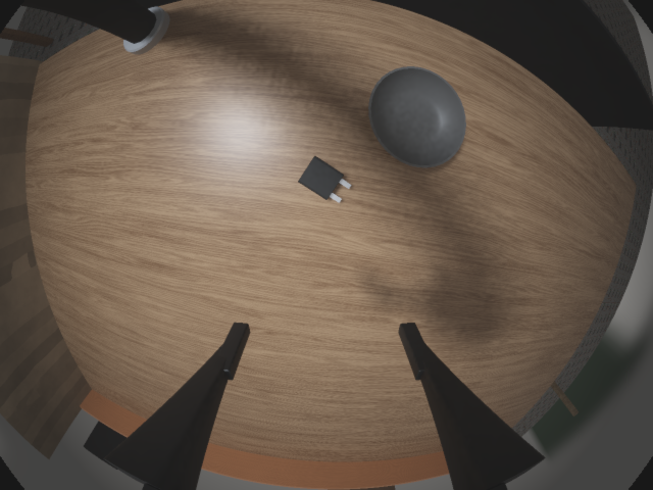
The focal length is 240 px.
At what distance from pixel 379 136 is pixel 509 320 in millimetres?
465

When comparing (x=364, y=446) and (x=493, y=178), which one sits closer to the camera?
(x=493, y=178)

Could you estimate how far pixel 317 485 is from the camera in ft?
1.638

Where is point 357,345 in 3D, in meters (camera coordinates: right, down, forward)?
(0.055, 0.177, 0.399)

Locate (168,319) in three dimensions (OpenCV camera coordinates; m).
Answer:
(-0.301, 0.141, 0.379)

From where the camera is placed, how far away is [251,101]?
270 millimetres

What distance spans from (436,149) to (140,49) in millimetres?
480

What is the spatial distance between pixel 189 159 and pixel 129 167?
0.126 metres

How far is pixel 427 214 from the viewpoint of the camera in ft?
1.066

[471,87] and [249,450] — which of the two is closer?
[471,87]

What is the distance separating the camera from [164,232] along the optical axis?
325mm

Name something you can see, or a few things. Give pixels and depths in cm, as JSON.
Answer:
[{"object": "bowl", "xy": [417, 116], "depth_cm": 27.6}, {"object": "charger", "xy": [322, 179], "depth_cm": 29.3}]

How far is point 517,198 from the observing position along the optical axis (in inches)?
12.46

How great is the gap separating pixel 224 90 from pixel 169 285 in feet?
1.064

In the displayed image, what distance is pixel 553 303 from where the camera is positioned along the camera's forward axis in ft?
1.308

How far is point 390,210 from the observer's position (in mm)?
323

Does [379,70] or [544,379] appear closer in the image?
[379,70]

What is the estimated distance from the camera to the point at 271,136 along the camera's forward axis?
0.941ft
